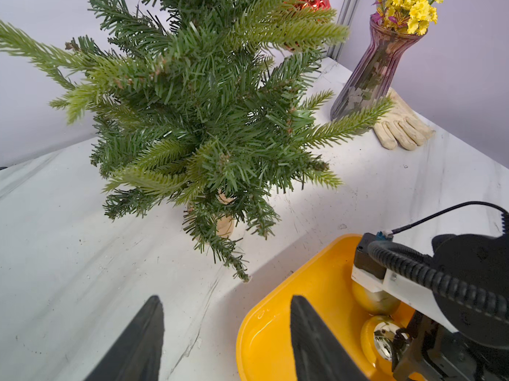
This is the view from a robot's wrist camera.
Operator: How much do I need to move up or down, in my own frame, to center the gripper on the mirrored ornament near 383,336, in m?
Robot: 0.214 meters down
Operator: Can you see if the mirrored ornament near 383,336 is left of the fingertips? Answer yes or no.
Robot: no
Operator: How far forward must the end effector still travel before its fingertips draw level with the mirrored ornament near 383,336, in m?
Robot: about 0.116 meters
